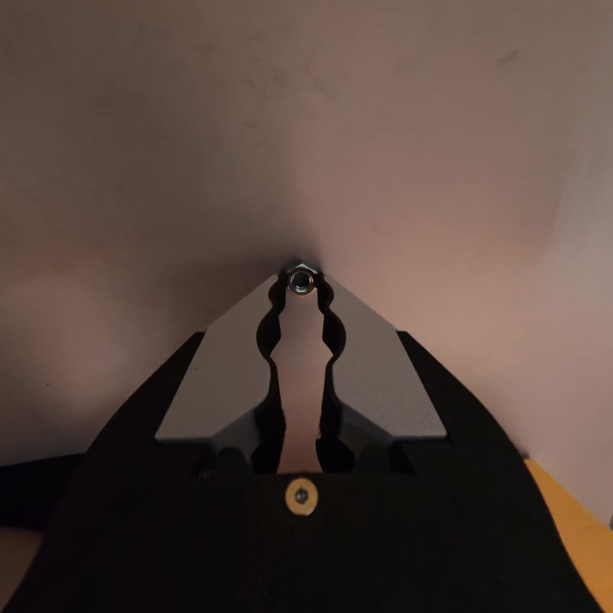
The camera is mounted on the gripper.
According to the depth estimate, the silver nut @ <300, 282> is 151 mm from the camera.
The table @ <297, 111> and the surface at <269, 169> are 27 mm apart.
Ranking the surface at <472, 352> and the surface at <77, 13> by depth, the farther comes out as the surface at <472, 352>.
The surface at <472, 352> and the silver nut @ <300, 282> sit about 121 mm from each other.
